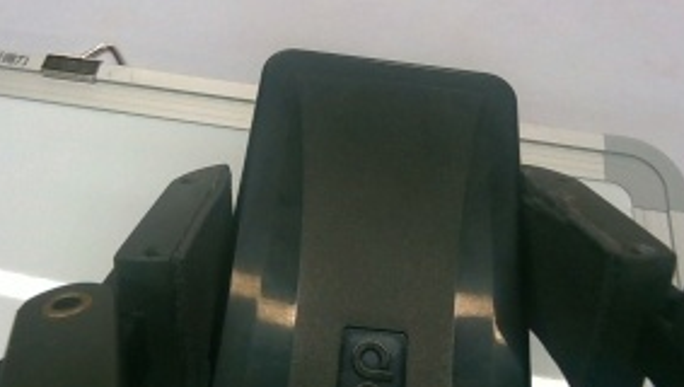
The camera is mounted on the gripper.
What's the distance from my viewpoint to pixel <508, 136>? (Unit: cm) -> 8.7 cm.
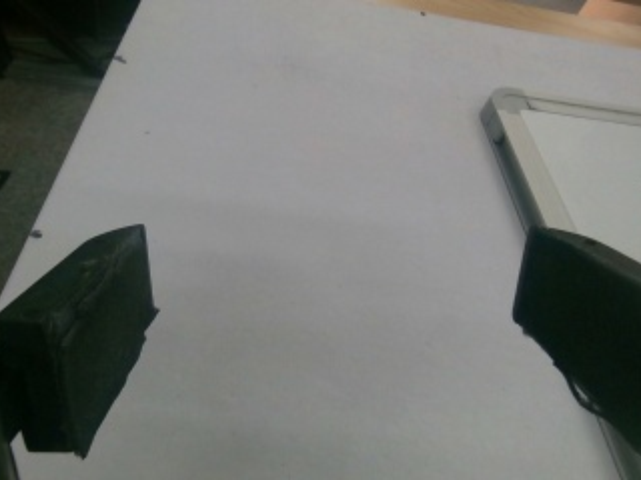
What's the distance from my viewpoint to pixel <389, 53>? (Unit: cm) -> 29.9 cm.
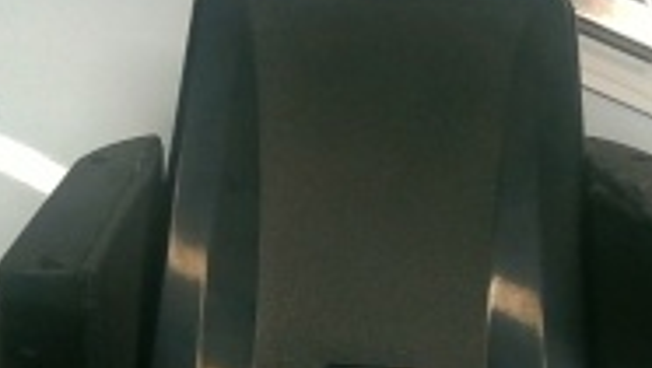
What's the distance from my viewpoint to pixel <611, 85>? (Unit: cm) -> 12.8 cm.
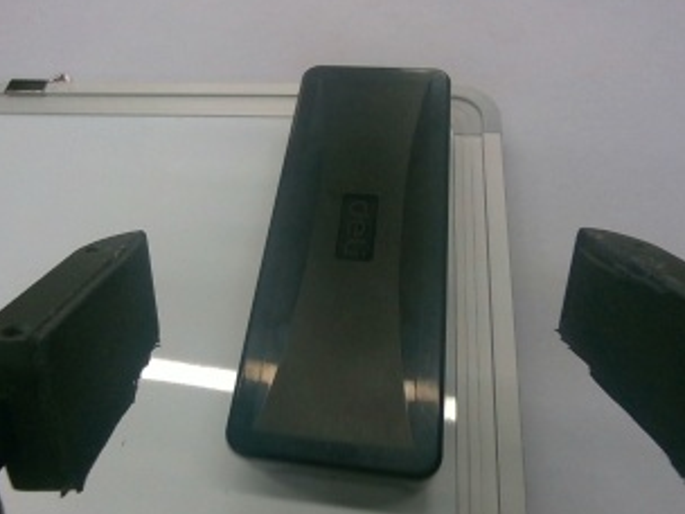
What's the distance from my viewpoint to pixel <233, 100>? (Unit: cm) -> 20.2 cm.
